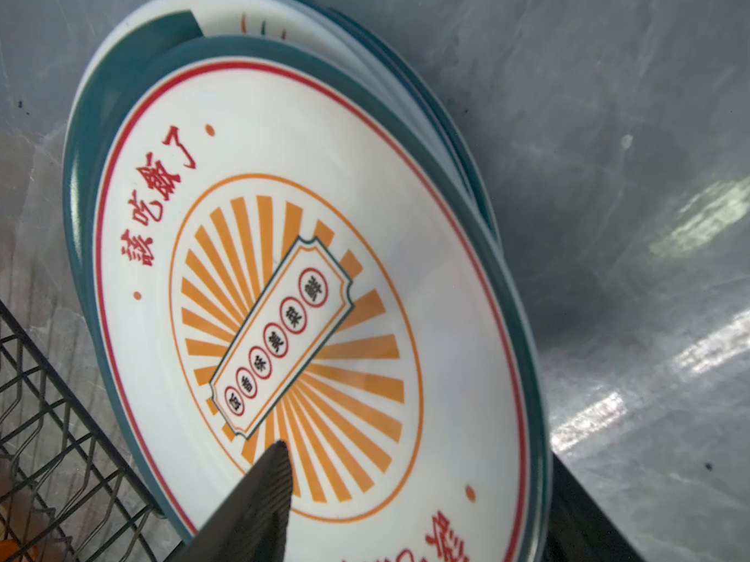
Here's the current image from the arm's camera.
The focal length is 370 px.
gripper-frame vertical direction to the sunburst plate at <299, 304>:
Up
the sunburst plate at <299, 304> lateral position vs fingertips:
Left by 3.5 centimetres
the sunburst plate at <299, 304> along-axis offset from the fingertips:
3.7 centimetres
